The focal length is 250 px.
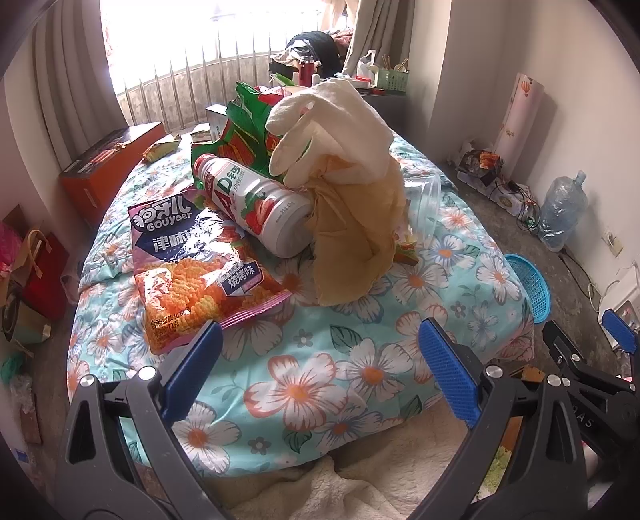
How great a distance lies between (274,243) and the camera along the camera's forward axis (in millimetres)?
223

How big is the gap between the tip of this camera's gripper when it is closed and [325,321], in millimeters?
90

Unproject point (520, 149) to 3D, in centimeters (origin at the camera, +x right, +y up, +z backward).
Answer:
(121.2, 64.7, -102.9)

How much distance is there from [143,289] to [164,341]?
0.191 ft

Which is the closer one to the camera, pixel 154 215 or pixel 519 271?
pixel 154 215

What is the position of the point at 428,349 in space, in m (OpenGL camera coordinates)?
(0.048, -0.042, -0.097)

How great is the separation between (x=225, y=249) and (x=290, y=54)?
1715mm

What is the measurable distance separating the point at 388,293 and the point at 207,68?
2.386 m

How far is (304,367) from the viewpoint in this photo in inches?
7.38

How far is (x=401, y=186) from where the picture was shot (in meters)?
0.230

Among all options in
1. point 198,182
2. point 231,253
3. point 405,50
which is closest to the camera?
point 231,253

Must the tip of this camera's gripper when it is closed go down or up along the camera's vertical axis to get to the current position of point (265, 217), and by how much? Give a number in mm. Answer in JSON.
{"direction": "up", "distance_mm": 69}

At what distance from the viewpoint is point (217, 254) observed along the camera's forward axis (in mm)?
228

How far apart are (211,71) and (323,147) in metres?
2.273

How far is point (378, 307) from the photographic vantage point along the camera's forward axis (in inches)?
8.88

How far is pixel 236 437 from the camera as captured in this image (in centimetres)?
14.7

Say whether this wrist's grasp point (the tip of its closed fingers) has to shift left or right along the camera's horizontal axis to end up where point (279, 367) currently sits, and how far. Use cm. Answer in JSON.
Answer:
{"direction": "left", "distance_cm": 3.5}

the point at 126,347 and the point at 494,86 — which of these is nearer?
the point at 126,347

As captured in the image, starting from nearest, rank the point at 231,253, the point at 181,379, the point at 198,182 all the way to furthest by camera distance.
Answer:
the point at 181,379
the point at 231,253
the point at 198,182

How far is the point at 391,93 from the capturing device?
1111mm

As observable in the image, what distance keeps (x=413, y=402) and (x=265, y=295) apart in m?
0.168

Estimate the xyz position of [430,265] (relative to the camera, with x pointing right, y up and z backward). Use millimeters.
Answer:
(121, -11, -257)

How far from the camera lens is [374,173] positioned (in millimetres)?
220

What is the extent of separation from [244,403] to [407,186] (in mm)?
335

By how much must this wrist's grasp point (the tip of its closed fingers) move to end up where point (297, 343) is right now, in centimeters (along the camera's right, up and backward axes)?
(-2.1, -4.3, -7.4)

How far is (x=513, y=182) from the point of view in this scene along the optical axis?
1110mm
